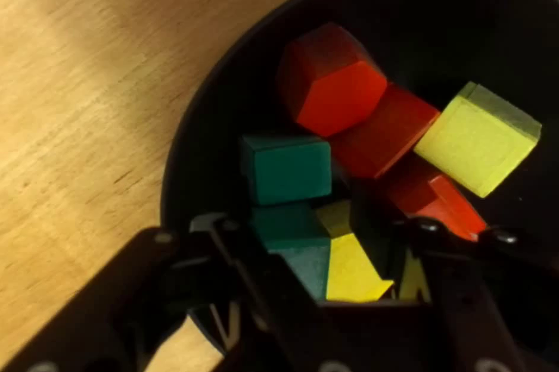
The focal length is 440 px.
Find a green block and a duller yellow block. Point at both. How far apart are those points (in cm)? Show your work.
Green block: pixel (284, 161), depth ≈ 17.2 cm
Duller yellow block: pixel (480, 138), depth ≈ 17.0 cm
Difference across the image ≈ 7.7 cm
Depth difference = 17.2 - 17.0 = 0.2 cm
Straight-line distance = √(difference across the image² + depth difference²) = √(7.7² + 0.2²) = 7.7 cm
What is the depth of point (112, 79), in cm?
20.2
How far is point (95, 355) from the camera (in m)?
0.080
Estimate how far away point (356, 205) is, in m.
0.164
